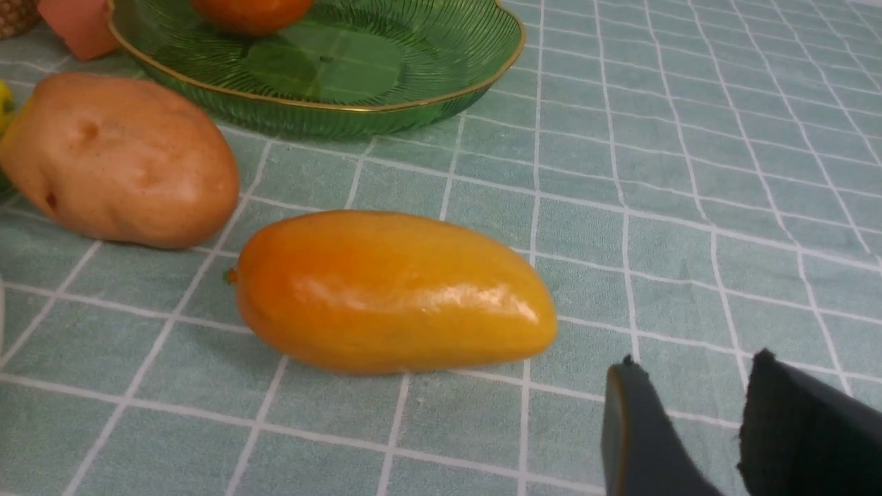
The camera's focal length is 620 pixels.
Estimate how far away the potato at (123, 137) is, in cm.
25.1
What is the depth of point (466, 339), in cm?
21.9
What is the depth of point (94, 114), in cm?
24.0
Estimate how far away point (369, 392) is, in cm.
23.7
